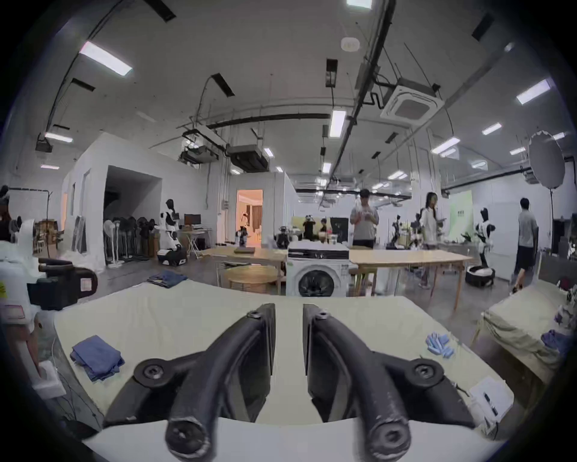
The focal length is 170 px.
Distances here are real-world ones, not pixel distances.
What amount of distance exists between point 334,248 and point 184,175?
229.31 inches

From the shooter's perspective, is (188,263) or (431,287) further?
(188,263)

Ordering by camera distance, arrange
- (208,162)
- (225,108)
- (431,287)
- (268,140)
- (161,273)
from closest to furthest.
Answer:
(161,273) < (431,287) < (225,108) < (208,162) < (268,140)

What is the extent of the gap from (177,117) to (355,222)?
735.6 centimetres

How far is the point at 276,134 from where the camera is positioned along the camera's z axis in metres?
7.14

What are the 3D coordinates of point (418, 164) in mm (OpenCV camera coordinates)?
(5002, -2551, 5035)

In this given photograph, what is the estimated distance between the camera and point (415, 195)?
5428 mm

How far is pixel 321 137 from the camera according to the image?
729.9cm

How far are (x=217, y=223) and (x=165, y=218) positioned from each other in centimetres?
285.2

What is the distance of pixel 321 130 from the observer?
666.0 cm

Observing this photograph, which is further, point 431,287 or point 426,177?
point 426,177

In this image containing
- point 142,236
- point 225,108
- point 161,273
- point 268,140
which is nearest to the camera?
point 161,273

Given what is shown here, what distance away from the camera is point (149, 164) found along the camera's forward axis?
139.35 inches

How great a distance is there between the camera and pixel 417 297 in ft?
6.88

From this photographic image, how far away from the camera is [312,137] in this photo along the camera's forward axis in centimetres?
732.1

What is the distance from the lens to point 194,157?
5.14m

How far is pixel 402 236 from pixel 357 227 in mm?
4574

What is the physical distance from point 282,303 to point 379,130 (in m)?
7.93

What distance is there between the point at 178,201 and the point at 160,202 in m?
0.80

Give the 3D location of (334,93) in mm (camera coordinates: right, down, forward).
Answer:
(1472, -4401, 4178)

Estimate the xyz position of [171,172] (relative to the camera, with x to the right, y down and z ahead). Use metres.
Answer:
(-3.776, -1.879, 4.468)

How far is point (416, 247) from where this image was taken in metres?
3.54

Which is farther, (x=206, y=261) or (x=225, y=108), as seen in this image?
(x=225, y=108)
